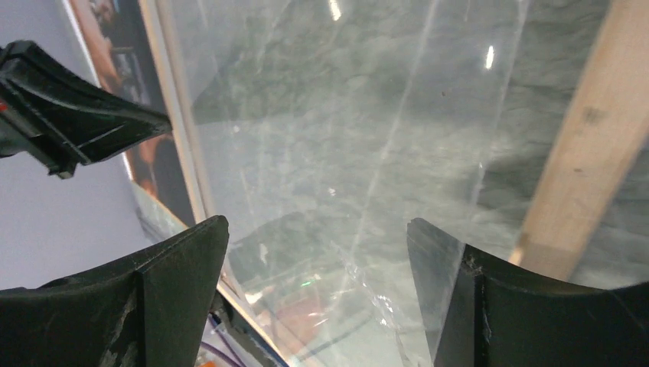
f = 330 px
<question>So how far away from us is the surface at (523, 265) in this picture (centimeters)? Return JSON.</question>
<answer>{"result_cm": 14.2}</answer>
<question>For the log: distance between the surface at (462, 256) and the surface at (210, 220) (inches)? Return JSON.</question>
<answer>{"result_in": 3.8}</answer>
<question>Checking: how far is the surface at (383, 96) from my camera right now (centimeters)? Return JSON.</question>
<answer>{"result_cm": 16.5}</answer>
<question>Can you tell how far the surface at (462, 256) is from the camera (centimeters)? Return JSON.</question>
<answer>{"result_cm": 9.5}</answer>
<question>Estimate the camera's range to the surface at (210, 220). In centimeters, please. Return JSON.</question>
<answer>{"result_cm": 13.5}</answer>
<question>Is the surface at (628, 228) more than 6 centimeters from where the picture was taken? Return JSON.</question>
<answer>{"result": true}</answer>
